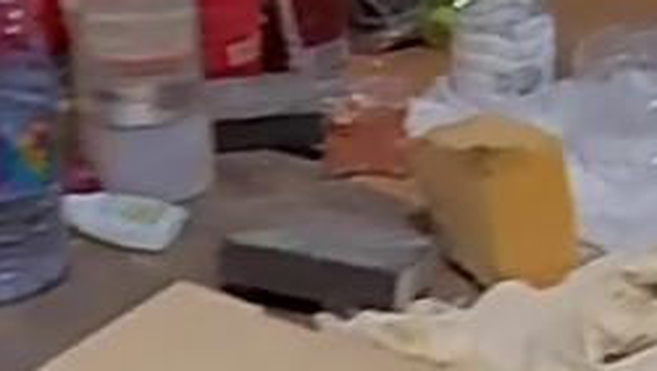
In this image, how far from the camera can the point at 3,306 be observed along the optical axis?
0.772 metres

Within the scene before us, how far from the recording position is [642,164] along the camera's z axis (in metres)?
0.912

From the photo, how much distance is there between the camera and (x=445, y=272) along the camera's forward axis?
2.553 feet

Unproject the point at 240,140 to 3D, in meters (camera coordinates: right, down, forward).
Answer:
(-0.055, -0.028, 0.936)

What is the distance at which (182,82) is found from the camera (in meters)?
0.884

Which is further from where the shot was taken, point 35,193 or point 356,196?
point 356,196

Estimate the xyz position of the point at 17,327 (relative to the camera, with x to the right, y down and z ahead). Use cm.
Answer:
(-15.7, 7.2, 75.1)

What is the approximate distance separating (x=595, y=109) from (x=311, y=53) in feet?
0.658

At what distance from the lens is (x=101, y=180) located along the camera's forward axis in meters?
0.863

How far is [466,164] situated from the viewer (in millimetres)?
746

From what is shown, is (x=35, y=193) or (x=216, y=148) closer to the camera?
(x=35, y=193)

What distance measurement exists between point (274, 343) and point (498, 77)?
0.309 metres

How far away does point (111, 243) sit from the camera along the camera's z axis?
835 mm

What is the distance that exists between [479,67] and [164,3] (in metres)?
0.204

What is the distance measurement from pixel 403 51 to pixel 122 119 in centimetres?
27.9

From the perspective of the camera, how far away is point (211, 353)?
0.699 metres

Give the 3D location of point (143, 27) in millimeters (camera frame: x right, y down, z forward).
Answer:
(-112, -96, 898)

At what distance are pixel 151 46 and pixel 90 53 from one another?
37 mm

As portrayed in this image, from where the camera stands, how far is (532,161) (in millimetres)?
756

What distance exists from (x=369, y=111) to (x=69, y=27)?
0.640 ft
